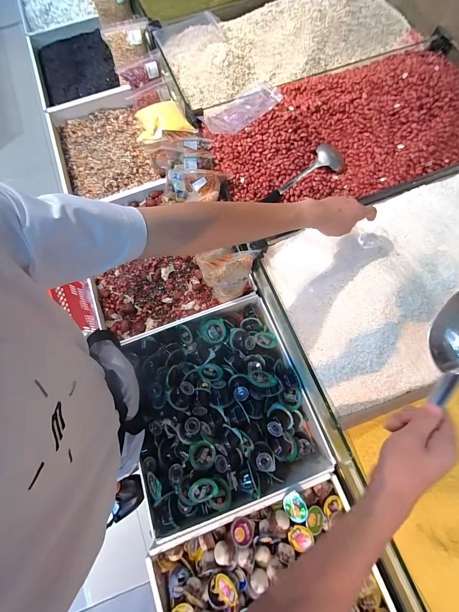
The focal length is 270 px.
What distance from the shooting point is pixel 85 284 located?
1.386 meters

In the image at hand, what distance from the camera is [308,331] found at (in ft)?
1.853

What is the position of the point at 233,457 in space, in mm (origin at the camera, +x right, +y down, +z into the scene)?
(5, 320, 586)

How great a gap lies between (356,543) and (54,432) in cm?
31.3

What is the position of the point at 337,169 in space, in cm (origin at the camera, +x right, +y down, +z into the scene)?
(25.9, -33.5, 65.4)

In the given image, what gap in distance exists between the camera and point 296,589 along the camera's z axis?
267mm

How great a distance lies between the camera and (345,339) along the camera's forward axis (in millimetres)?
534

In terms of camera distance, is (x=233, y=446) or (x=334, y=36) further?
(x=334, y=36)

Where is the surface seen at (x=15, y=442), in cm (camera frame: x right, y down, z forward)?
(-16.3, 10.3, 19.5)

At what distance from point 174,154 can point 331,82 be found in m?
0.437

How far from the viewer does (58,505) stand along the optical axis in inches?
9.36

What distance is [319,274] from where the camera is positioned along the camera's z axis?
1.871 ft

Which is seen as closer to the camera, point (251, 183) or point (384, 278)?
point (384, 278)

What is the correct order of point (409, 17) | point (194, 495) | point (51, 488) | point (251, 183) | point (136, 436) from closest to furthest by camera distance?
point (51, 488) → point (136, 436) → point (194, 495) → point (251, 183) → point (409, 17)

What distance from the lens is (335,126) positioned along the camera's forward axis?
0.668 m

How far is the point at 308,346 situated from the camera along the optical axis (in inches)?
22.27

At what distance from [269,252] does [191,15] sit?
31.46 inches

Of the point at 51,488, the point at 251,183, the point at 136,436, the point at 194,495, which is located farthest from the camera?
the point at 251,183

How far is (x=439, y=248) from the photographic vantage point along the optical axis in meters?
0.550

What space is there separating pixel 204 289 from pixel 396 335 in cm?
43.9

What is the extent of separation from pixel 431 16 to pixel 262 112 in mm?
622

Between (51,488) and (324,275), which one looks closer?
(51,488)

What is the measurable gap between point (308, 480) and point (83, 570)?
18.33 inches
